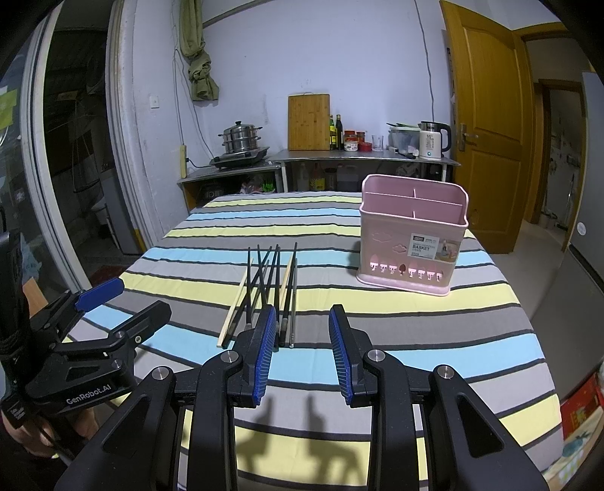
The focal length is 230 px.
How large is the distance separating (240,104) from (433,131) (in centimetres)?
140.7

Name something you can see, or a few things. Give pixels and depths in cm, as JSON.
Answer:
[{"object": "pink basket", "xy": [413, 242], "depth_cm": 27.2}]

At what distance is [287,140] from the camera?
64.50 inches

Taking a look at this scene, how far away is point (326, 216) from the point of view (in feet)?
1.781

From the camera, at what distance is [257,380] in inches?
2.80

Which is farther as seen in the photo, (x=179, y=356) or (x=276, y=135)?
(x=276, y=135)

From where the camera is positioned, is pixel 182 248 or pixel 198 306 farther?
pixel 182 248

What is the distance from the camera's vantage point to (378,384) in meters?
0.066

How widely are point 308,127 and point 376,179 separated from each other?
55.81 inches

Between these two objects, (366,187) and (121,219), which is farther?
(121,219)

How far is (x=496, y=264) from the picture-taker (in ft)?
4.388

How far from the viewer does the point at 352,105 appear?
1420 mm

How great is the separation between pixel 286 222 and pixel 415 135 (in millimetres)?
1268

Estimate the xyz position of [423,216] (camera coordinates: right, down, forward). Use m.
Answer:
(0.171, -0.051, 0.289)

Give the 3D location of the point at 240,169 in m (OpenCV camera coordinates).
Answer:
(-0.365, -0.511, 1.318)

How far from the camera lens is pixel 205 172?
1.431 metres

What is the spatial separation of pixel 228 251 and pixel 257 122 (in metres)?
1.537

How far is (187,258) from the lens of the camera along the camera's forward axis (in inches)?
17.36
